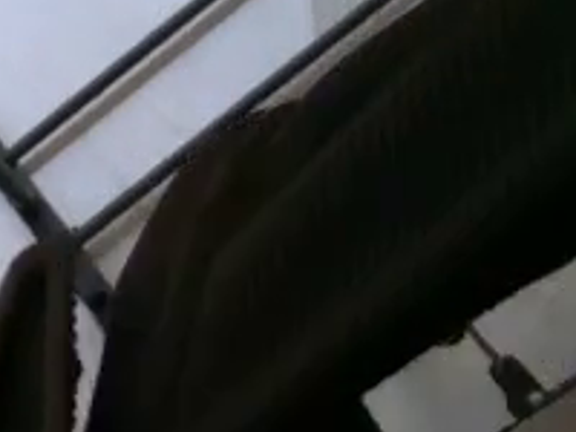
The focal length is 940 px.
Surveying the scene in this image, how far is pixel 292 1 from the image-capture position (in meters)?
0.929

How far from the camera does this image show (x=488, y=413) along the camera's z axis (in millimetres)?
922

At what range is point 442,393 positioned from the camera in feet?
3.051

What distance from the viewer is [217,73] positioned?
912 millimetres

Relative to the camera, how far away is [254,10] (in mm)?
926

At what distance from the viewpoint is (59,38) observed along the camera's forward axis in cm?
90.3

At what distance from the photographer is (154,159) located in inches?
35.18

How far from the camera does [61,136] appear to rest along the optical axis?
88.4 cm

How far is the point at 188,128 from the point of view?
901mm
